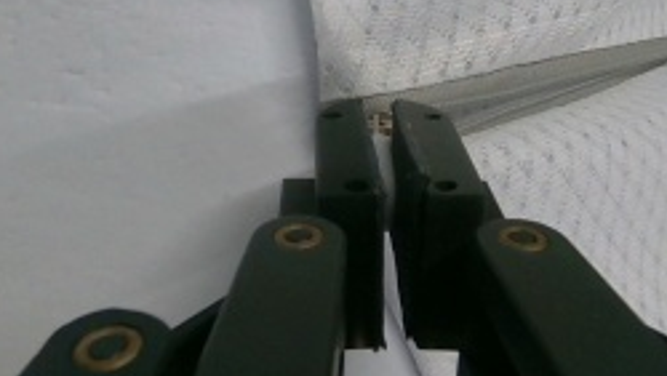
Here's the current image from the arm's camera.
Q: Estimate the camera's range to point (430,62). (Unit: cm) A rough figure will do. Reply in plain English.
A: 13 cm, roughly.
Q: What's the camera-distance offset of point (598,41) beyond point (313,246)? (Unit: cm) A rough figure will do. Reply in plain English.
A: The gap is 9 cm.
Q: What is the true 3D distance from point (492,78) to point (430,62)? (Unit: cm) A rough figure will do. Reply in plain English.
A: The distance is about 2 cm.
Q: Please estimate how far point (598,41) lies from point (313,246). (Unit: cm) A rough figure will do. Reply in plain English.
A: Straight line: 13 cm.
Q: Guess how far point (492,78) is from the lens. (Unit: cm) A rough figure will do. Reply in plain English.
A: Close to 14 cm.
